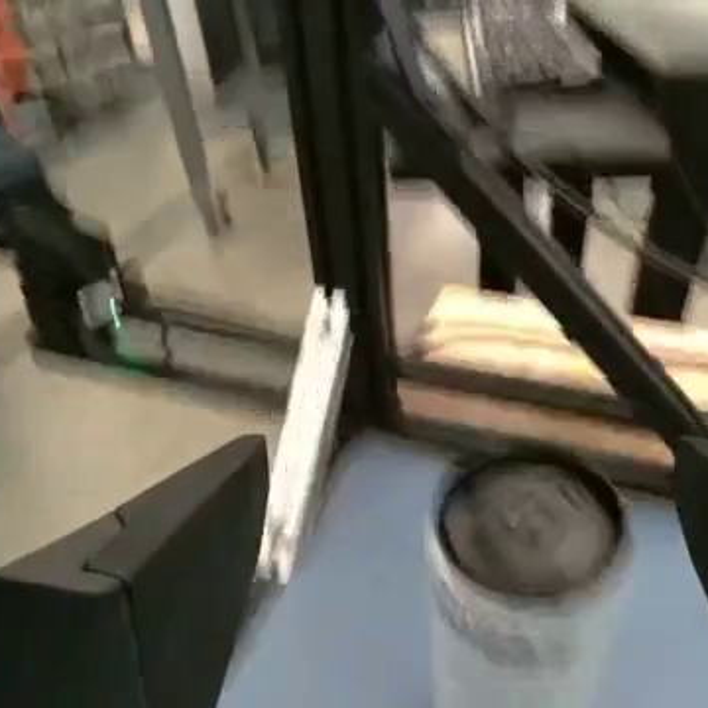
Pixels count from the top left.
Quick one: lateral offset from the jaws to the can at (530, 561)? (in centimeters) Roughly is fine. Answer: 2 cm to the right.
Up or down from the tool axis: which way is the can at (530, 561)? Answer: Down.
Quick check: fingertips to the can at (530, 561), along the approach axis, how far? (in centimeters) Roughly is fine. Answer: 4 cm.
